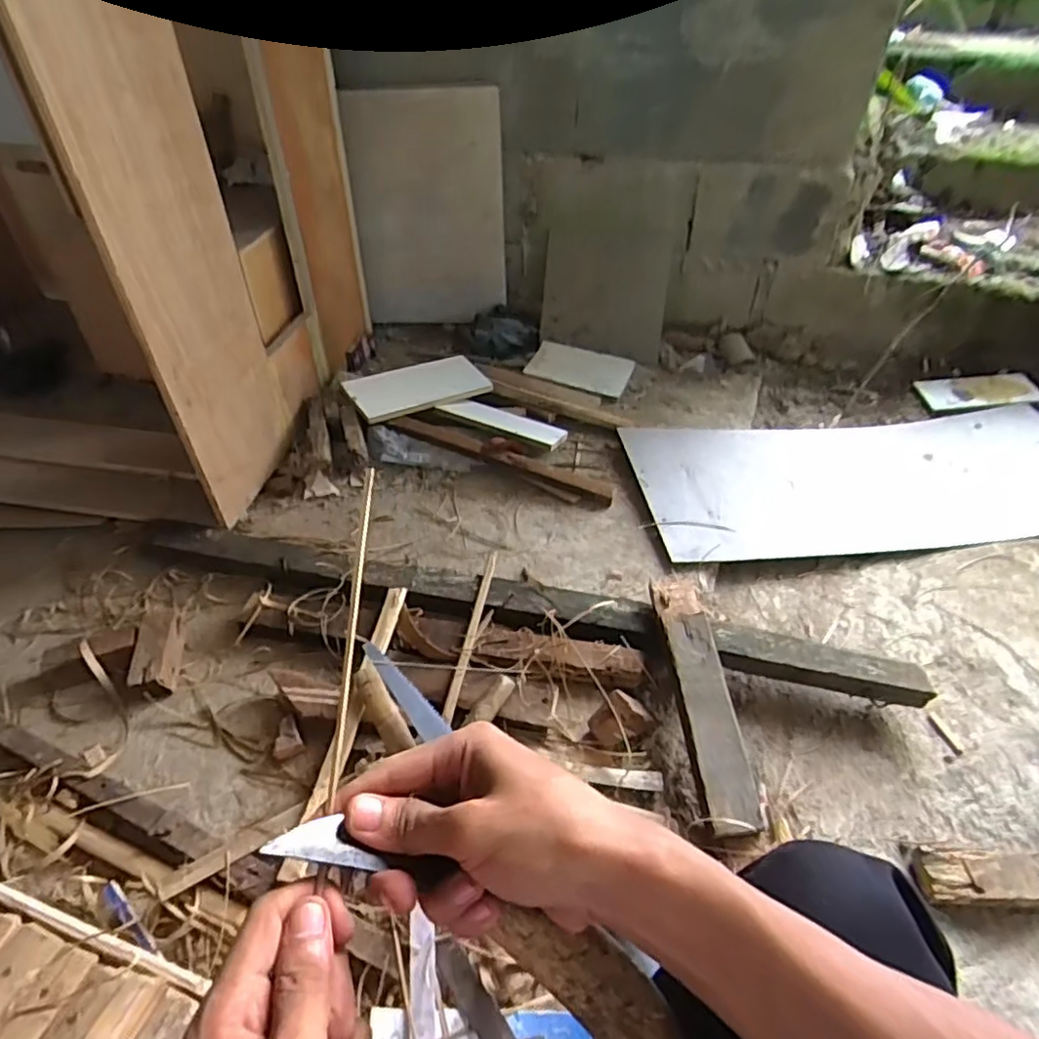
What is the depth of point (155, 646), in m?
0.916
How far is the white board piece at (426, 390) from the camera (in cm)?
135.6
